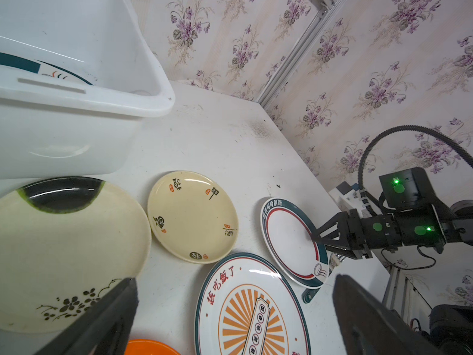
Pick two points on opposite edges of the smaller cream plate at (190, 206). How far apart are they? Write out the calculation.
Real size: about 14.8 cm
Edge pixels: (149, 194), (235, 240)
Size in pixels = sqrt((235 - 149)^2 + (240 - 194)^2) = 98 px
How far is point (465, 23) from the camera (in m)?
0.520
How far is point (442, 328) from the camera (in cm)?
32.6
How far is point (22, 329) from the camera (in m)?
0.158
